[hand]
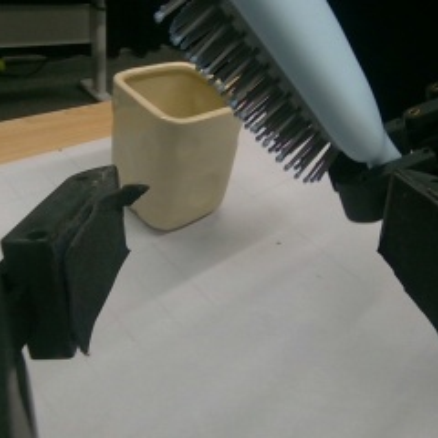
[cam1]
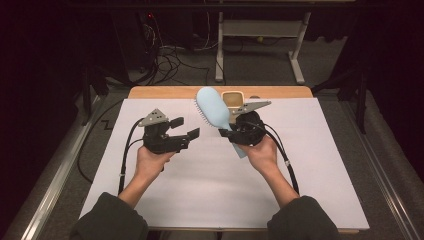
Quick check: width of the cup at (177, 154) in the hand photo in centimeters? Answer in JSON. {"estimate_cm": 9.7}
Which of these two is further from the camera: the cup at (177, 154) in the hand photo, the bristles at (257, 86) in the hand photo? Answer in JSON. {"estimate": "cup"}
